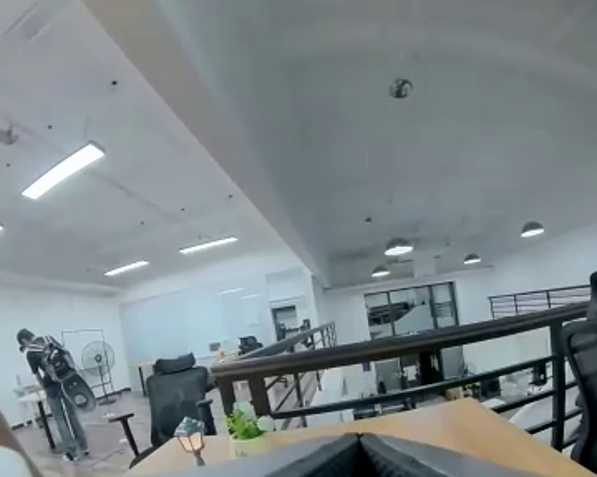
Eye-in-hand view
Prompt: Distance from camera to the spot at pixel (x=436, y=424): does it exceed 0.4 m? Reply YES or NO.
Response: YES

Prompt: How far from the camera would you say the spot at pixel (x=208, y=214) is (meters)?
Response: 5.33

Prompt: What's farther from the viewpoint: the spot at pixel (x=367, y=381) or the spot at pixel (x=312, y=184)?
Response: spot at pixel (x=367, y=381)

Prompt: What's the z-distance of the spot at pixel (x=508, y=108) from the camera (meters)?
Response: 2.61

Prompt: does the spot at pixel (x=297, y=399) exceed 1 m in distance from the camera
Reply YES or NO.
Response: YES

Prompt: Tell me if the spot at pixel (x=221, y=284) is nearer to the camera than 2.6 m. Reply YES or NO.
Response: NO

